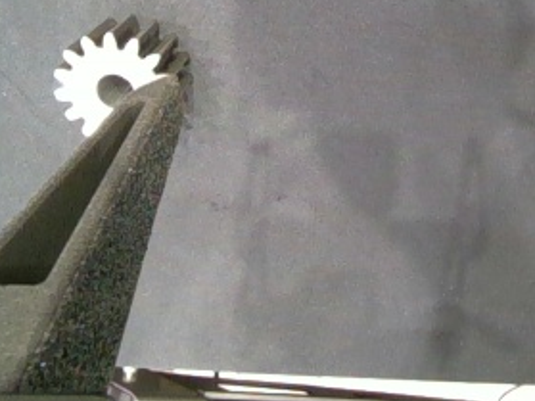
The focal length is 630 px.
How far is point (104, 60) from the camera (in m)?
0.251
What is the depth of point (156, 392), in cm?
42.8
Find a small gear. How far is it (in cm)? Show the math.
Position in the image: (117, 58)
Edge pixels: (63, 101), (158, 37)
Span in the image = √((158 − 63)² + (101 − 37)²) = 115 px
Real span ≈ 4.7 cm
Distance = focal length × real span ÷ span in the image = 630 × 4.7 ÷ 115 = 25.7 cm
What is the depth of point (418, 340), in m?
0.357
